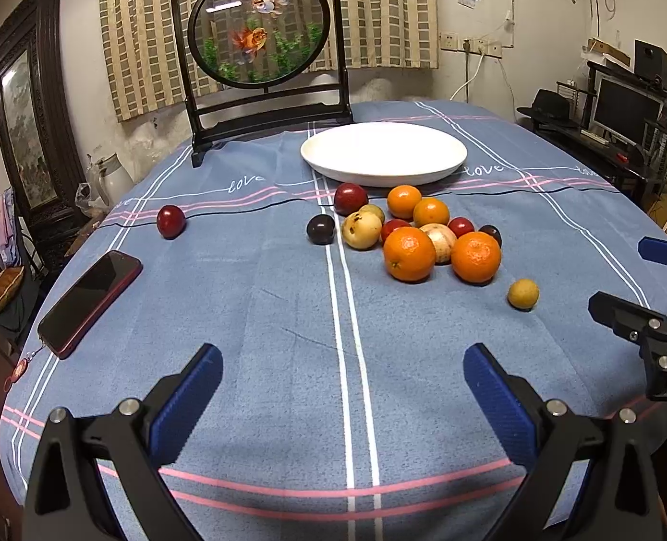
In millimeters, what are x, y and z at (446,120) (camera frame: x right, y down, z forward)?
(253, -337, 568)

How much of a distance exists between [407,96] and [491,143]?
33.61 inches

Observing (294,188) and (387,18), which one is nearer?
(294,188)

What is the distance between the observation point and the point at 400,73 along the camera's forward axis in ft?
3.483

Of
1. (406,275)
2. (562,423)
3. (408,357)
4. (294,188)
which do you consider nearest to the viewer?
(562,423)

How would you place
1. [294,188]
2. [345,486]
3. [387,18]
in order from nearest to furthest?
[345,486], [294,188], [387,18]

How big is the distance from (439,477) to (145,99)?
1429mm

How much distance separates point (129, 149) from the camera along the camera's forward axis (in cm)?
112.5

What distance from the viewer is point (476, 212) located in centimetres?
31.1

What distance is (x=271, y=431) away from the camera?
0.514 feet

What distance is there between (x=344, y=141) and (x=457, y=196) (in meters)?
0.247

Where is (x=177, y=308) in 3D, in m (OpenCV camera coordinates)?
(-0.144, 0.036, 0.245)

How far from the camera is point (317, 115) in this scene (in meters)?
0.587

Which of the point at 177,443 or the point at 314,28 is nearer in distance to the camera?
the point at 177,443

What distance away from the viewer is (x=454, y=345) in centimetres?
19.3

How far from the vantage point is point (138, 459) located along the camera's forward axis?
1.81 inches

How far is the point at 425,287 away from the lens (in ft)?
0.773

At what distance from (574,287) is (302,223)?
11.80 inches

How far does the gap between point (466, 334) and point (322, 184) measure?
0.281 metres

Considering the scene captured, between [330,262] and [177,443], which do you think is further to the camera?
[330,262]

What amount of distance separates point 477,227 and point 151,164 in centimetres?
146.4

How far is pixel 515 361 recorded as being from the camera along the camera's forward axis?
0.566ft

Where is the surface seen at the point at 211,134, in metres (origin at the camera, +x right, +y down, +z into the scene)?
(-0.277, -0.303, 0.570)
